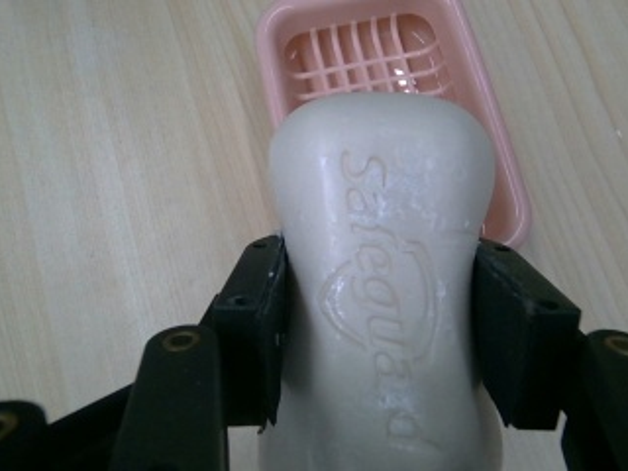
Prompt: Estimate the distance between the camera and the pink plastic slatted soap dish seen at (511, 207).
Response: The depth is 15.1 centimetres.

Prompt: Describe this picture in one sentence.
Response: A black gripper holds a white bar of Safeguard soap over a light wood-grain surface, with a pink dish partly hidden behind it.

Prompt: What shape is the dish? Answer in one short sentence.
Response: The dish is a rectangle with rounded corners.

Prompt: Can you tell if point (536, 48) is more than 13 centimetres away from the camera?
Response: yes

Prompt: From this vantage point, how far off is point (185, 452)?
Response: About 4.8 centimetres.

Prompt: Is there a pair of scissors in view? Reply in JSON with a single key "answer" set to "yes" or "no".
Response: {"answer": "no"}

